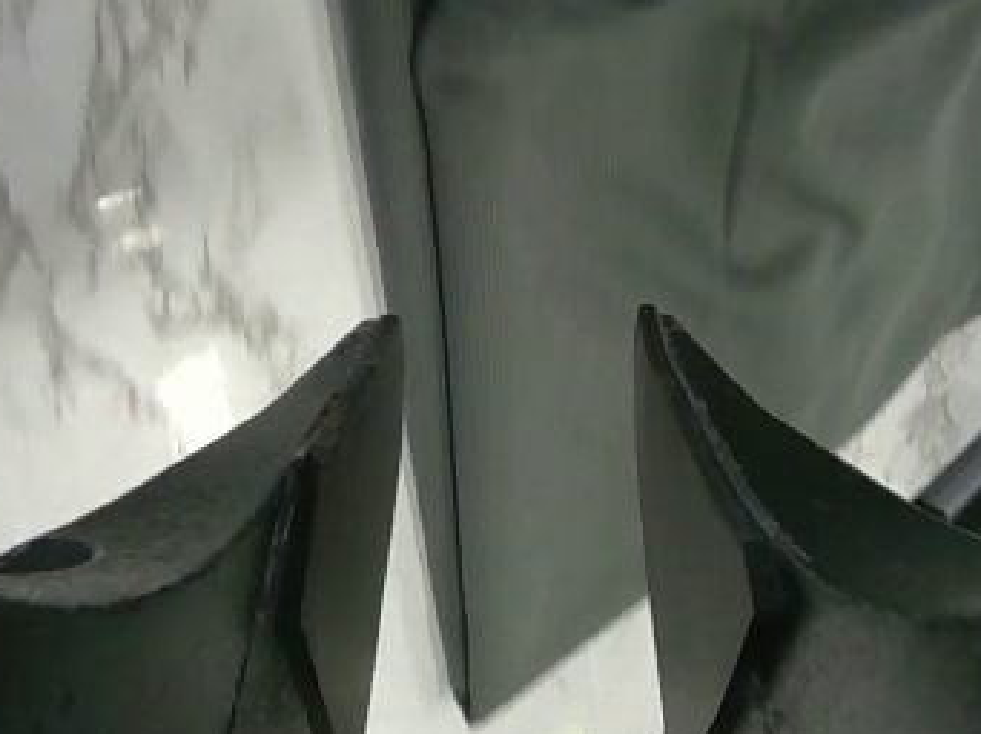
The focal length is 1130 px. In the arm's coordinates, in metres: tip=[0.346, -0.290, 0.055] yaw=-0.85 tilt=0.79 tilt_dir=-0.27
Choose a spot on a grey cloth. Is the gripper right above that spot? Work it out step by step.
Grey cloth: pixel (747, 55)
Where the gripper would land: (326, 219)
Gap right in the picture ≈ 0.087 m
Gap up in the picture ≈ 0.011 m
Picture right, in the arm's axes = (cos(yaw), sin(yaw)) = (cos(-0.85), sin(-0.85)) = (0.660, -0.751)
Picture up, in the arm's axes = (-sin(yaw), cos(yaw)) = (0.751, 0.660)
Move = gap right · picture right + gap up · picture up = 0.087 · (0.660, -0.751) + 0.011 · (0.751, 0.660) = (0.066, -0.058) m
Goal = tip + move = (0.346, -0.290) + (0.066, -0.058) = (0.412, -0.348) m
Length of the move = √(0.066² + (-0.058)²) = 0.088 m
Lined up (within 0.02 m)? 0.088 ≥ 0.02, so no
